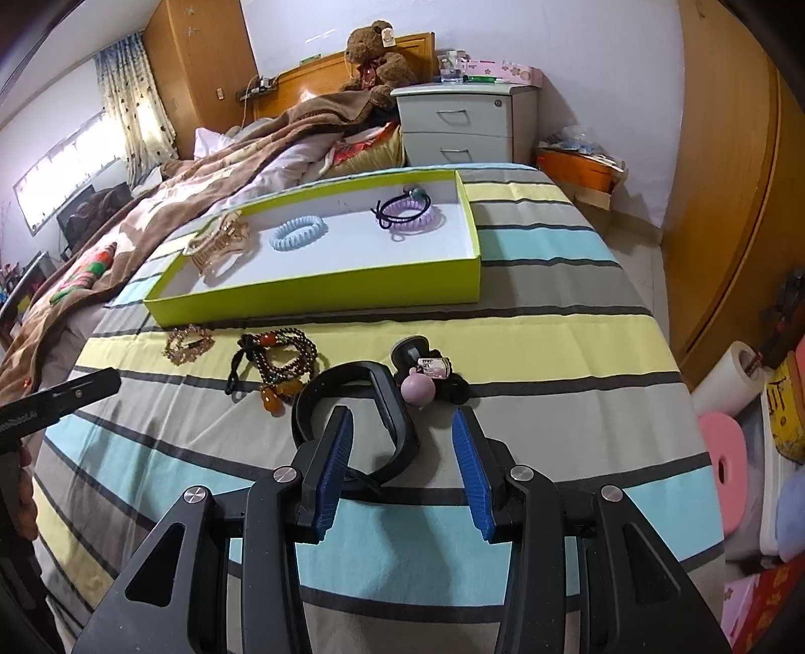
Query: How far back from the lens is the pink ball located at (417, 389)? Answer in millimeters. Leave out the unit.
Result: 133
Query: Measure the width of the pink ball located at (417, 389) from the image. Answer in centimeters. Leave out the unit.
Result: 1.5
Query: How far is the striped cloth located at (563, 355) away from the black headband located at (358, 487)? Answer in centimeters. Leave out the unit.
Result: 12.1
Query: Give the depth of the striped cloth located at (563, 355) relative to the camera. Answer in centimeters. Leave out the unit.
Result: 15.0
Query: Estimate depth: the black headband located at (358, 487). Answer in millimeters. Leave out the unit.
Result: 118
